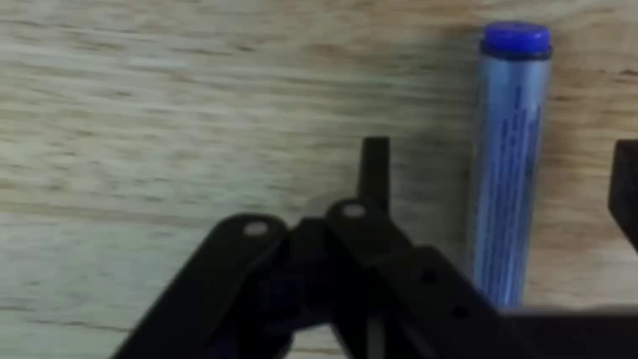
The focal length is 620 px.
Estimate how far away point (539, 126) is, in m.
0.164
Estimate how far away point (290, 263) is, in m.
0.114
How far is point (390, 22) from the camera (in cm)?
16.8
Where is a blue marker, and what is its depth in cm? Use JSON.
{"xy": [515, 45], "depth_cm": 15.6}
